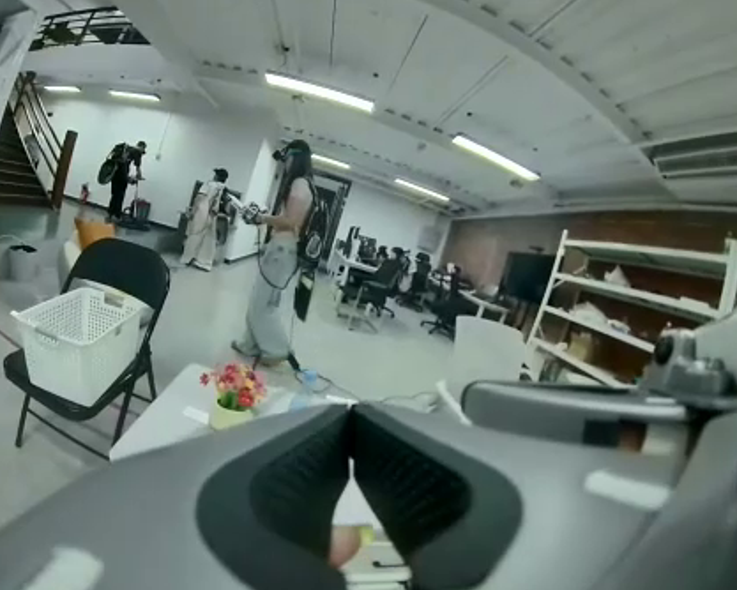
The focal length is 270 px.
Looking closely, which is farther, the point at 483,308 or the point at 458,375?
the point at 483,308

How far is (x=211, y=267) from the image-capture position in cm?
359.5

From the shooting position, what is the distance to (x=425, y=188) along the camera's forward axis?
5.077 m

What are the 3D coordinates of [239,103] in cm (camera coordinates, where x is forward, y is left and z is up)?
(362.9, 220.2, 332.0)

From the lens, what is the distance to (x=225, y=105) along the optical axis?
358.2 cm

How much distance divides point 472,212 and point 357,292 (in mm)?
4019

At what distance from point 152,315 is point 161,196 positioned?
15.006 ft

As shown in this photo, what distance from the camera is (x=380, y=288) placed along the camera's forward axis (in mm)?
3173

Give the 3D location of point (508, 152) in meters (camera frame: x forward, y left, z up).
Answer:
(3.194, -1.963, 1.924)

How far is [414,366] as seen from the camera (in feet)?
8.947

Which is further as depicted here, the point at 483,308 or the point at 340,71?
the point at 483,308

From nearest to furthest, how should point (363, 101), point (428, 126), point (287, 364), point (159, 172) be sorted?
point (287, 364)
point (363, 101)
point (428, 126)
point (159, 172)

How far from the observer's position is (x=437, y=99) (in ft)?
8.306

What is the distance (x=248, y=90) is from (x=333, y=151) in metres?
1.984

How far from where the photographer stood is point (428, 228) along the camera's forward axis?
574.1 cm

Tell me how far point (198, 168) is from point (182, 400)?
464.7 cm

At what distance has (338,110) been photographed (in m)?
3.388

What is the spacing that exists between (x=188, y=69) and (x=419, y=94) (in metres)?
3.023

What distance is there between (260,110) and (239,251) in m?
2.615

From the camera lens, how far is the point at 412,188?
17.216 feet

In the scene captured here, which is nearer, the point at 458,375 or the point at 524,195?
the point at 458,375

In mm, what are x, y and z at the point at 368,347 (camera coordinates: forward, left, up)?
(2864, -3, -564)

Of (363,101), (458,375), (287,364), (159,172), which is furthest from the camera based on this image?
(159,172)
